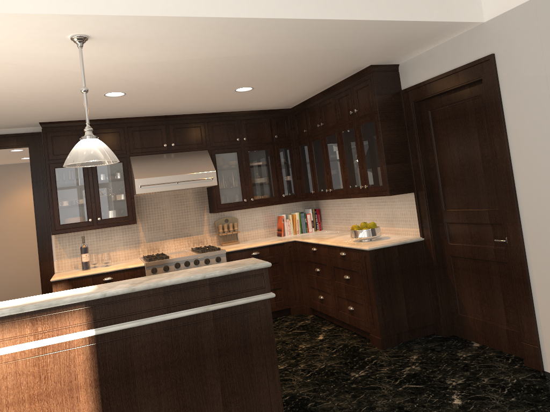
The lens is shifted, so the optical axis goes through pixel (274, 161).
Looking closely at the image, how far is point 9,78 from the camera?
3527mm

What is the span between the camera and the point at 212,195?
5.86m

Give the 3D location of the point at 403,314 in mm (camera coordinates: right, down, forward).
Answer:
(1175, 1408, 4348)

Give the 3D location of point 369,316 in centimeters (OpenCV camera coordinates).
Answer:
(87, 144, 438)

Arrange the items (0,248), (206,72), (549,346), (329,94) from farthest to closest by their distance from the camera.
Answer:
(0,248)
(329,94)
(206,72)
(549,346)

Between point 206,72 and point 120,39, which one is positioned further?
point 206,72

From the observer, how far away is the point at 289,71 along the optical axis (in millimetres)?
4369

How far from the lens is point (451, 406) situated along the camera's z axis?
304 cm

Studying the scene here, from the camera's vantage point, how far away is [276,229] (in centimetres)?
643

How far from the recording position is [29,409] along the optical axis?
2.37 m

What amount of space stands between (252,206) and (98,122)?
2.11 meters

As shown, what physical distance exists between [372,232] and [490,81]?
71.4 inches

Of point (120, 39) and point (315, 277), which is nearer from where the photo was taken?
point (120, 39)

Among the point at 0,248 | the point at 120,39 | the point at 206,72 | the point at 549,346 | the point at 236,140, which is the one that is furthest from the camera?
the point at 0,248

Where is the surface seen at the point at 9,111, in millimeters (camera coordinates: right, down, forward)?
(-2553, -480, 4558)

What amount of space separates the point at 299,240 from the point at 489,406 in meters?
2.98

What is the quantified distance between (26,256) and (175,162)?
15.2ft

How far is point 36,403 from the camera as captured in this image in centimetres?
238

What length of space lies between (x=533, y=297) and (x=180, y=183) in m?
3.65

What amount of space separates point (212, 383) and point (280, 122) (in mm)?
4036

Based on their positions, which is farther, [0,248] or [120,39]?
[0,248]

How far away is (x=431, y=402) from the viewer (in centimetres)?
314

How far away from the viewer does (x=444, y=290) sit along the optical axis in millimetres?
4375
